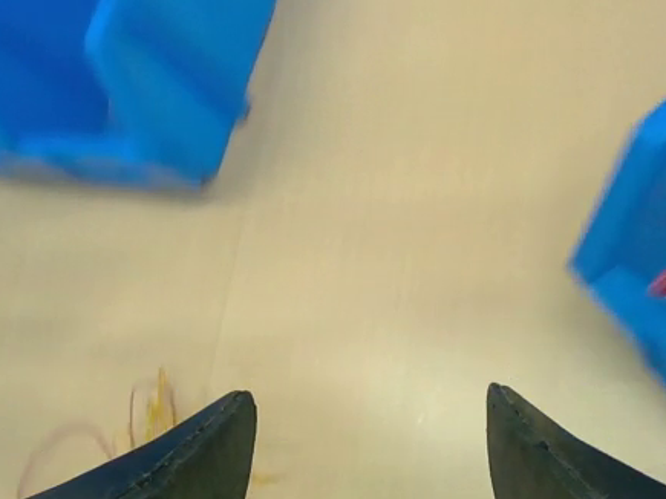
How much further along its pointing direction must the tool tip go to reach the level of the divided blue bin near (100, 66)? 8.1 in
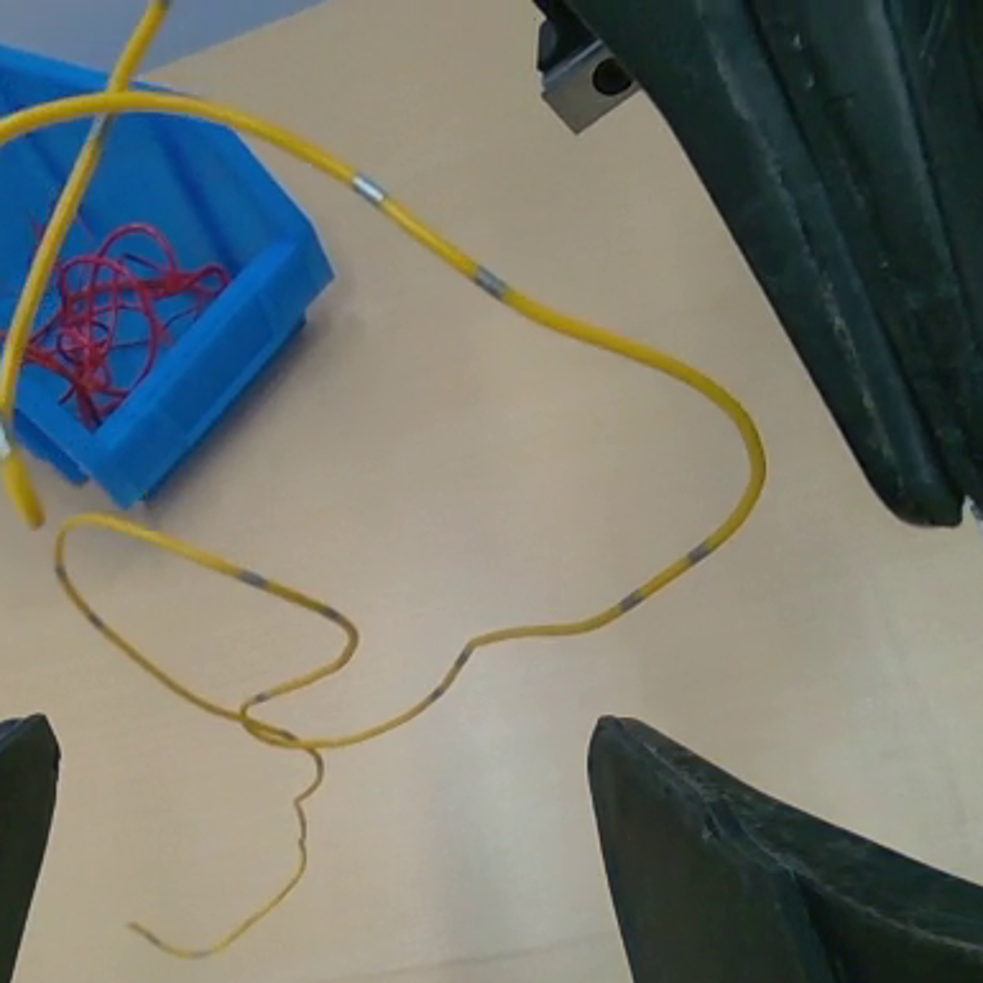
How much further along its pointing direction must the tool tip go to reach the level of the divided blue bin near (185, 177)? 14.6 in
